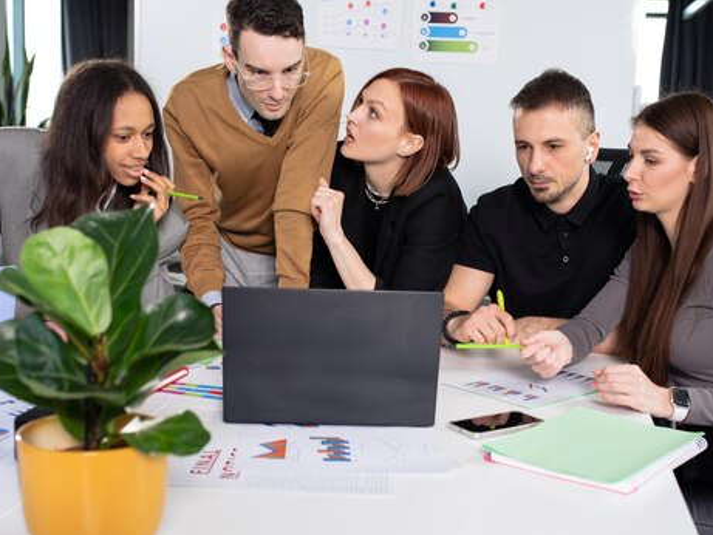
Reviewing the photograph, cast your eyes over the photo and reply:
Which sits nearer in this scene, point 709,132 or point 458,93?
point 709,132

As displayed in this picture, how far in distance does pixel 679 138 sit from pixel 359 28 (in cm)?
191

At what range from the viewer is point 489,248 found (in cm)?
218

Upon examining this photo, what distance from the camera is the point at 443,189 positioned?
7.13 ft

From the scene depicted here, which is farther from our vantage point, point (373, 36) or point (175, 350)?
point (373, 36)

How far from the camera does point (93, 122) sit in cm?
193

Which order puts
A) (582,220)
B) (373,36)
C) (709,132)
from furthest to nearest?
1. (373,36)
2. (582,220)
3. (709,132)

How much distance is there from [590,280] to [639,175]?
1.37 feet

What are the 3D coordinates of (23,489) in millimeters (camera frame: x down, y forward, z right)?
(211, 801, -317)

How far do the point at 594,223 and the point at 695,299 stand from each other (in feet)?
1.65

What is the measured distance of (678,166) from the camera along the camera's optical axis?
1.73 m

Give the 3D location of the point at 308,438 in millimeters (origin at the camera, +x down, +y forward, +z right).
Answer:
(247, 1212, -69)

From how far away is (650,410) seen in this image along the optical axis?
4.53ft

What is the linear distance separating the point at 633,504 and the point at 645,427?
25cm

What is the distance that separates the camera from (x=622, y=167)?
2607 mm

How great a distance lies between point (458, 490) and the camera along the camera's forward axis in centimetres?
104

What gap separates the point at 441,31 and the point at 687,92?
5.59 ft

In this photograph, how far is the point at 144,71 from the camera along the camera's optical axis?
3518 millimetres

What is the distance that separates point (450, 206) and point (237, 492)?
51.1 inches

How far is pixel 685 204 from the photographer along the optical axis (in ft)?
5.65

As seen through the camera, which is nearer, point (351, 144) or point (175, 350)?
point (175, 350)

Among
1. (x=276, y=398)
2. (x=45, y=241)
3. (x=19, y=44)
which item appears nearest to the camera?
(x=45, y=241)

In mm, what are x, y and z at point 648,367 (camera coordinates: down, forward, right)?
(201, 1691, 589)
